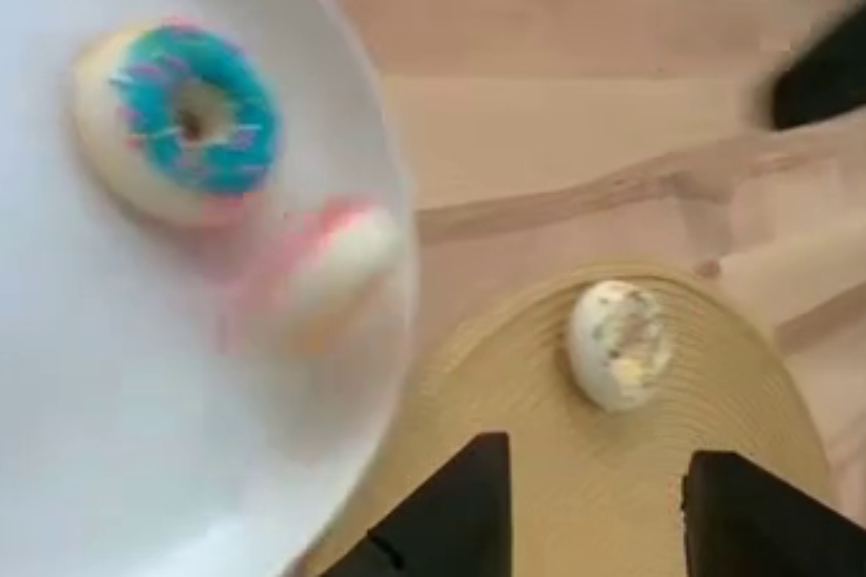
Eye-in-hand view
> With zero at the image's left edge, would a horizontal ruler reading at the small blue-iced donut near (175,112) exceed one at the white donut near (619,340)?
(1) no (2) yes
1
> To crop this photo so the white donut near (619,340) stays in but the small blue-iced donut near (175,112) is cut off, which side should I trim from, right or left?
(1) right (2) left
2
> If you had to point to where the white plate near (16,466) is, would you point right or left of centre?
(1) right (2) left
2
